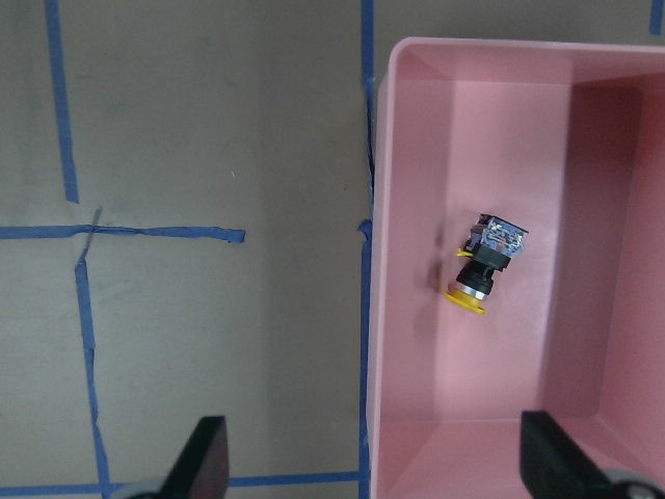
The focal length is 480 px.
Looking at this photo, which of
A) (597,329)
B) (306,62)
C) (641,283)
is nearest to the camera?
(306,62)

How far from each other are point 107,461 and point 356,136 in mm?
360

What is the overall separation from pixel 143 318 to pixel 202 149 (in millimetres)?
151

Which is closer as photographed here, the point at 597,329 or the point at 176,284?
the point at 176,284

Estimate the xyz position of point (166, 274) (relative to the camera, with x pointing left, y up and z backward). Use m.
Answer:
(0.139, -0.020, -0.401)

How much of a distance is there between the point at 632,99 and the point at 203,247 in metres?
0.37

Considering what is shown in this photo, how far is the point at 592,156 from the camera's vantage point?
0.40m

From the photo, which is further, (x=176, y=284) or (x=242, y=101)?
(x=176, y=284)

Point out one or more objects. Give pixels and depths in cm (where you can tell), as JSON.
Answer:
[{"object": "pink bin", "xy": [383, 311]}, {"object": "button", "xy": [486, 266], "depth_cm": 38.4}]

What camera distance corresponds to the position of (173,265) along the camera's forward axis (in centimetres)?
40.0

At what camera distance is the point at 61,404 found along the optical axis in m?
0.42

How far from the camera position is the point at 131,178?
38.3cm

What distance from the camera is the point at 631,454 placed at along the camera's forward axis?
402mm

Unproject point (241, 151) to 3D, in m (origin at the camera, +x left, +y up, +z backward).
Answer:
(0.074, 0.080, -0.384)

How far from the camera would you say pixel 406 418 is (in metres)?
0.44

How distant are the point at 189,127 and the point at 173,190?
0.171 ft

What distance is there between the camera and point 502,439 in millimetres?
424

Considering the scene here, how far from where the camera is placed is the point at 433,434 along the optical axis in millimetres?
426
